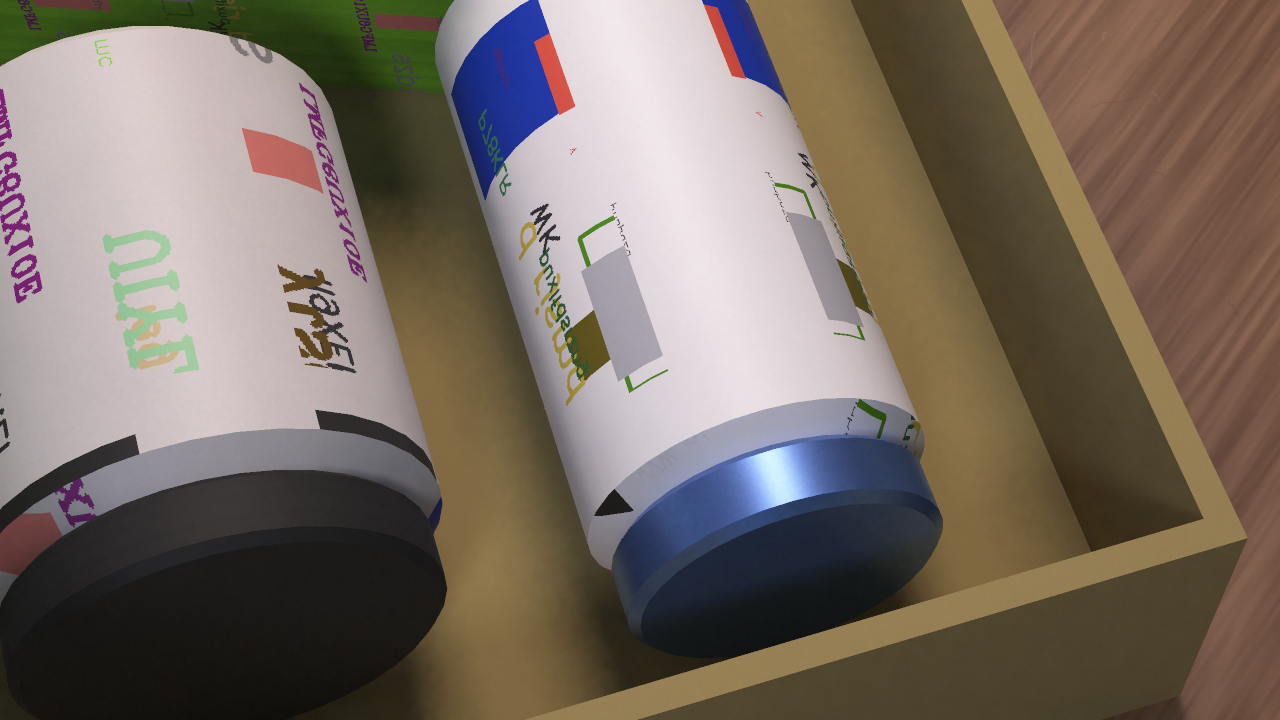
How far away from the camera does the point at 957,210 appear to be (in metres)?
0.516

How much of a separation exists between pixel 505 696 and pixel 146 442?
4.16 inches

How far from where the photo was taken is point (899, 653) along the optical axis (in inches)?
15.98

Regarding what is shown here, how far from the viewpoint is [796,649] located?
40.1 cm

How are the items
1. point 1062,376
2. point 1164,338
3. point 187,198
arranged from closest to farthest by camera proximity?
point 187,198, point 1062,376, point 1164,338

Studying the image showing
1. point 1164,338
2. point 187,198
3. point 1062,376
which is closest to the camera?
point 187,198

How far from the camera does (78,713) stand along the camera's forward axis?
1.441 ft

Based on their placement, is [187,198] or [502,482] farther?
[502,482]

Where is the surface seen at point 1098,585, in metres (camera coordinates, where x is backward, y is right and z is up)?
(-0.406, 0.080, -0.039)

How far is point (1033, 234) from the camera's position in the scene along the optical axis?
1.523ft

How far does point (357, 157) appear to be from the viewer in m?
0.544

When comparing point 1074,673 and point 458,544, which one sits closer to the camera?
point 1074,673

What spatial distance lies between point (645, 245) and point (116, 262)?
0.099 m

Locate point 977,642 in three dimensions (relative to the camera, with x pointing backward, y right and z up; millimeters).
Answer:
(-413, 60, -50)

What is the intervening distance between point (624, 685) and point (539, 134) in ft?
0.371

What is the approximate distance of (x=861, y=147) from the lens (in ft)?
1.768

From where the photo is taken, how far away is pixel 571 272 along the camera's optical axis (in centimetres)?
45.5

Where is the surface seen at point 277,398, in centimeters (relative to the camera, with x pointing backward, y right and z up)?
(-41.6, -6.5, -0.7)

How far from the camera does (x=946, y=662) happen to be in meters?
0.417

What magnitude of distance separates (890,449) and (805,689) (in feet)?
0.175

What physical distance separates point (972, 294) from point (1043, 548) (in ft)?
0.207

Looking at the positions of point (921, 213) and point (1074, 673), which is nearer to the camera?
point (1074, 673)

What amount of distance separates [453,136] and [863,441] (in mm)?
156
